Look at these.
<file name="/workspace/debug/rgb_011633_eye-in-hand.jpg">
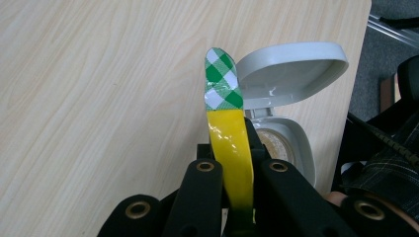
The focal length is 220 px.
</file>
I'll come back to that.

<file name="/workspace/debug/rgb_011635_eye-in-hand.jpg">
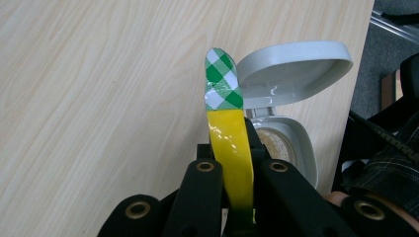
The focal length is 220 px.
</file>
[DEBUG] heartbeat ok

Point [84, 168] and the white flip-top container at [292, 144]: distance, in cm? 23.7
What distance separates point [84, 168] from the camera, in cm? 25.6
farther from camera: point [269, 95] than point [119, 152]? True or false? false
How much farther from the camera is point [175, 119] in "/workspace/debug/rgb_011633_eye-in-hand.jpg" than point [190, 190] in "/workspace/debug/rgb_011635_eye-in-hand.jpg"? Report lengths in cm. 22.2
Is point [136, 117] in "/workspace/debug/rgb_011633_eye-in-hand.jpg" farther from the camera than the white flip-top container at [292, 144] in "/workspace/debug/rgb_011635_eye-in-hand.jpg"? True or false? true
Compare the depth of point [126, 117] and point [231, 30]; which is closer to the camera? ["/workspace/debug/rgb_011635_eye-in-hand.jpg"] point [126, 117]
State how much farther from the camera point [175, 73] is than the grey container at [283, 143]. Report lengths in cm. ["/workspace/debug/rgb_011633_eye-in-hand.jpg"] 9.3
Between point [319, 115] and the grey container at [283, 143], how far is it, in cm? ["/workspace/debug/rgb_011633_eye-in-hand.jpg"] 13.8
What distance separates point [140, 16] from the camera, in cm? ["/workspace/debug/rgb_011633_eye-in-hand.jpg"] 31.2
